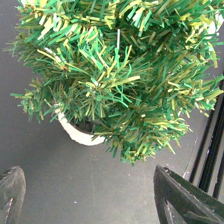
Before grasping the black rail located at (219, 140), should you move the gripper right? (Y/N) Y
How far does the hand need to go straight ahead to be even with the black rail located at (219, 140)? approx. 23.5 centimetres
